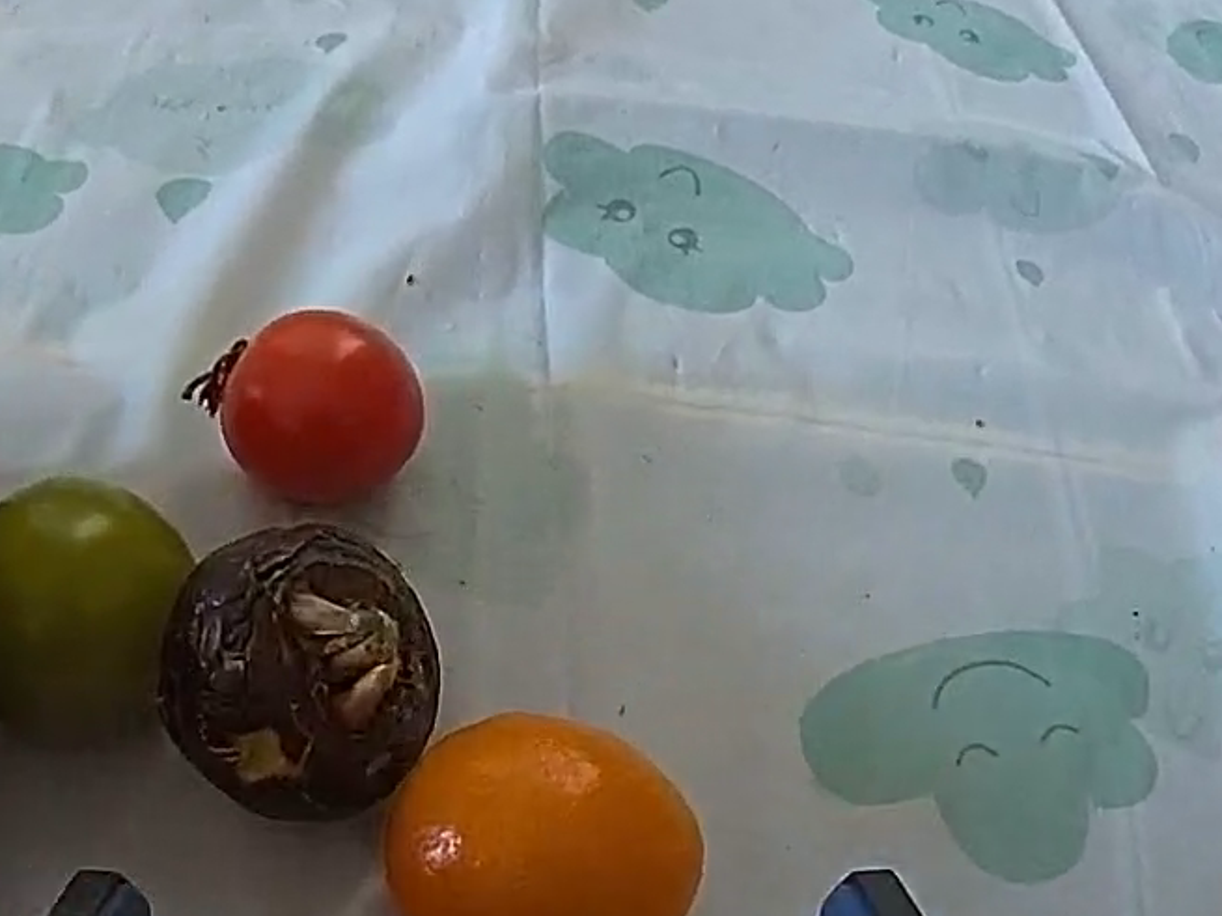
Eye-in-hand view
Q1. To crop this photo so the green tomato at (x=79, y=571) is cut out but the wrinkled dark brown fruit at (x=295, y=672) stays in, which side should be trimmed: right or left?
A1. left

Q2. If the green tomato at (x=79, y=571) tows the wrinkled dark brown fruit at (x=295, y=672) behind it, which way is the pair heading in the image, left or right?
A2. left

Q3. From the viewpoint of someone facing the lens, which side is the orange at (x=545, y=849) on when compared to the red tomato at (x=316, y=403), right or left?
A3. left

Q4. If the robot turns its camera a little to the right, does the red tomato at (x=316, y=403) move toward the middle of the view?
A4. no

